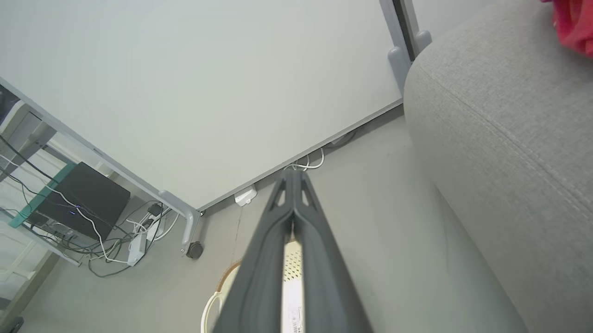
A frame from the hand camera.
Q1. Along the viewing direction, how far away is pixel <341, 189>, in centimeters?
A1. 72.4 centimeters

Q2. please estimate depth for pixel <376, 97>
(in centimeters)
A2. 71.3 centimeters

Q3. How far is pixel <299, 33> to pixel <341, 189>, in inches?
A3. 18.3 inches

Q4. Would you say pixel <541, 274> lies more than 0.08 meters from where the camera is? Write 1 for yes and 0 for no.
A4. 1

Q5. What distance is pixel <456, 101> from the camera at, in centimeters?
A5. 26.6 centimeters

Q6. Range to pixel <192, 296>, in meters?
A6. 0.778 meters

